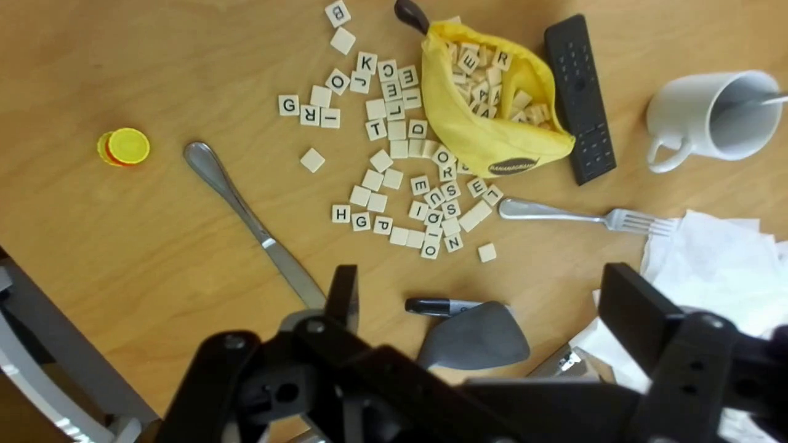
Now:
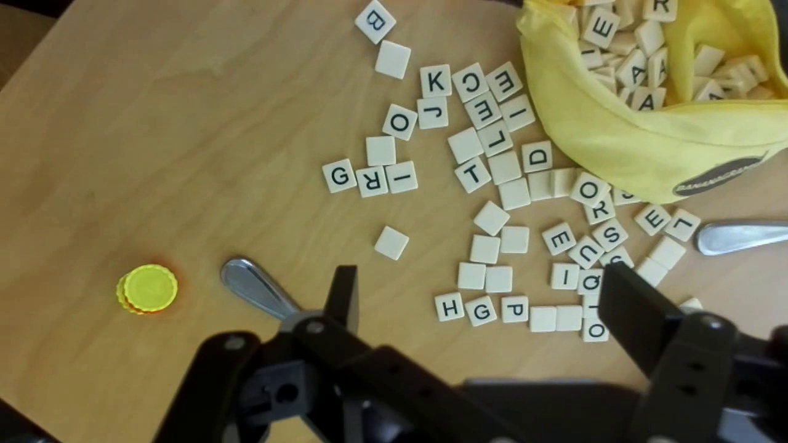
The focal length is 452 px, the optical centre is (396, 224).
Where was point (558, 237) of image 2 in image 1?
[419, 184]
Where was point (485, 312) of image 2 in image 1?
[363, 222]
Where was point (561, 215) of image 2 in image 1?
[424, 170]
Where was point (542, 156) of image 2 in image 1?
[420, 129]
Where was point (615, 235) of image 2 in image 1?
[453, 191]
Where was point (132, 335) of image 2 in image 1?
[99, 180]
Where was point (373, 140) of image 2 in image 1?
[318, 88]
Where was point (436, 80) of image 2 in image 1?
[367, 62]
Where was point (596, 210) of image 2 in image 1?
[445, 172]
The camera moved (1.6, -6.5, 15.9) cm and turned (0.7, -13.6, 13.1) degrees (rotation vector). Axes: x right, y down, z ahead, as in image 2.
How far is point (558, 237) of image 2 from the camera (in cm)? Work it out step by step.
Same point in image 1: (419, 184)
Lens distortion: small
Corrected for the turn = (419, 184) rotated by (-0.7, 13.6, -13.1) degrees = (519, 171)
Parallax in y = 171 − 237 = -66 px
Pixels from centre = 171 − 224 = -53 px
Depth = (focal length × move down − pixels from centre × move ahead) / parallax = (452 × (-6.5) − (-53) × 15.9) / (-66) = (-2938 − (-842.7)) / (-66) = -2095.3 / (-66) = 31.7 cm
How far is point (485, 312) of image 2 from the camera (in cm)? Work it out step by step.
Same point in image 1: (363, 222)
Lens distortion: small
Corrected for the turn = (363, 222) rotated by (-0.7, 13.6, -13.1) degrees = (471, 223)
Parallax in y = 223 − 312 = -89 px
Pixels from centre = 223 − 224 = -1 px
Depth = (focal length × move down − pixels from centre × move ahead) / parallax = (452 × (-6.5) − (-1) × 15.9) / (-89) = (-2938 − (-15.9)) / (-89) = -2922.1 / (-89) = 32.8 cm
